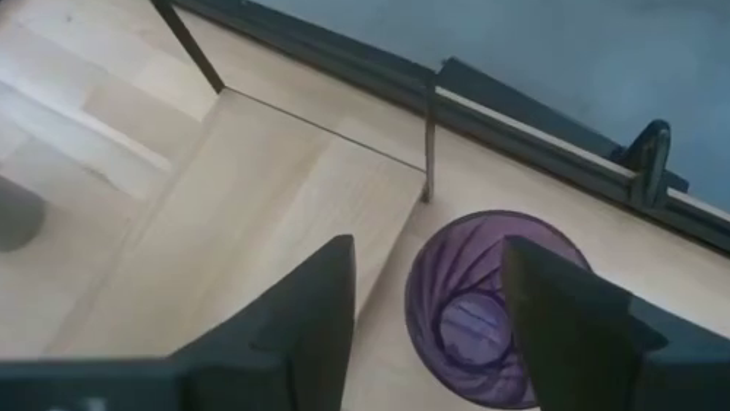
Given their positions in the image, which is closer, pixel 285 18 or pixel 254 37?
pixel 285 18

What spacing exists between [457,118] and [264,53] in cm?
21.2

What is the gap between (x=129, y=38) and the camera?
19.82 inches

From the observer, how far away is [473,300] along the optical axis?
367 mm

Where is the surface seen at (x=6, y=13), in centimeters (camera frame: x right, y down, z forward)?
(-40.2, -21.6, 53.8)

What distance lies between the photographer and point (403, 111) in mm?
437

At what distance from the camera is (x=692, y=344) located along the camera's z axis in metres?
0.061

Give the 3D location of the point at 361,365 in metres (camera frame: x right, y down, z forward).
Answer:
(-0.002, 0.121, 0.367)

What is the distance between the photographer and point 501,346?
355 millimetres

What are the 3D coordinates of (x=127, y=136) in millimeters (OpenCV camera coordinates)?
(-227, -67, 462)

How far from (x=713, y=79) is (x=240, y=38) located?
1391mm

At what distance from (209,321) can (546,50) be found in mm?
1348

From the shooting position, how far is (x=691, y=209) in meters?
0.359

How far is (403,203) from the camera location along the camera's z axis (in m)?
0.360

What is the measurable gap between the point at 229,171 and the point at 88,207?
0.155m

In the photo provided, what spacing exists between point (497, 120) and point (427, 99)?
178 mm

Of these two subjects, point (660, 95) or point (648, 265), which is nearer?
point (648, 265)

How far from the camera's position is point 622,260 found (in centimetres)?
36.8

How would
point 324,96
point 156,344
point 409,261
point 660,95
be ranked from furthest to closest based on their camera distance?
point 660,95 → point 324,96 → point 409,261 → point 156,344

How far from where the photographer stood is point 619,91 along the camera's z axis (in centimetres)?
131.3

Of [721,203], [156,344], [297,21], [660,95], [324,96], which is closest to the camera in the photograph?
[297,21]

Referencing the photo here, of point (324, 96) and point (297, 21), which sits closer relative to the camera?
point (297, 21)

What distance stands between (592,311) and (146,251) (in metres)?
0.365
